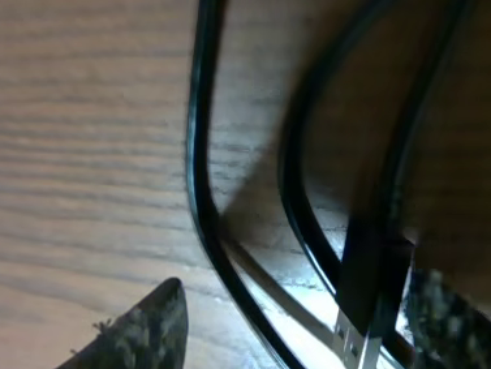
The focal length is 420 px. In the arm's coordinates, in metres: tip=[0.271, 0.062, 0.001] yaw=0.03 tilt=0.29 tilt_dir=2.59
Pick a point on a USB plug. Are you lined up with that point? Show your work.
USB plug: pixel (366, 307)
Where the gripper would land: (296, 296)
Gap right in the image ≈ 0.017 m
Gap up in the image ≈ 0.006 m (measured in the arm's xy plane; from this camera angle, the point appears below the landing spot)
Image right, in the arm's axes = (cos(yaw), sin(yaw)) = (cos(0.03), sin(0.03)) = (1.000, 0.030)
Image up, in the arm's axes = (-sin(yaw), cos(yaw)) = (-0.030, 1.000)
Move = gap right * image right + gap up * image up = 0.017 * (1.000, 0.030) + 0.006 * (-0.030, 1.000) = (0.017, 0.007) m
Goal = tip + move = (0.271, 0.062) + (0.017, 0.007) = (0.288, 0.069) m
Length of the move = sqrt(0.017^2 + 0.007^2) = 0.018 m
Lined up (within 0.02 m)? 0.018 < 0.02, so yes
